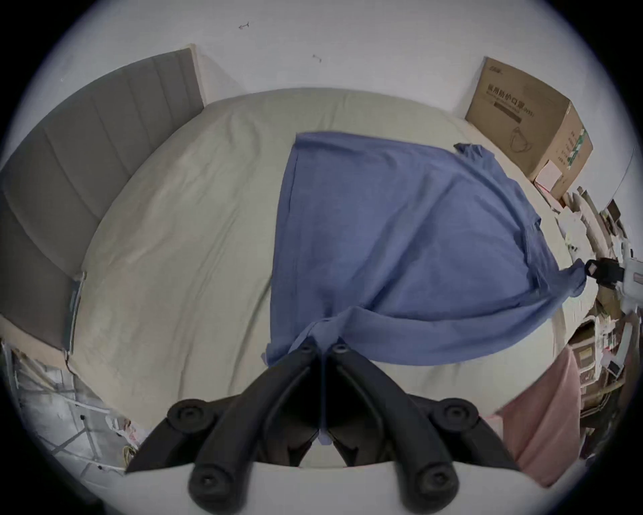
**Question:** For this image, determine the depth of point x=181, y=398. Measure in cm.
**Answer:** 12.2 cm

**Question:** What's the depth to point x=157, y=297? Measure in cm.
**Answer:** 17.3 cm

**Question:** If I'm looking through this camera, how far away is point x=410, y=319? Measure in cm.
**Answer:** 17.3 cm

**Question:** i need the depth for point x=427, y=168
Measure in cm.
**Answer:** 31.4 cm

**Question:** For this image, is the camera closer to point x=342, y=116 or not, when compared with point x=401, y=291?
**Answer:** no

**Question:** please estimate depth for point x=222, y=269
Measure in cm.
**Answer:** 19.6 cm

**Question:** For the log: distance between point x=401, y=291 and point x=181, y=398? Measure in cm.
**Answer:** 25.8 cm

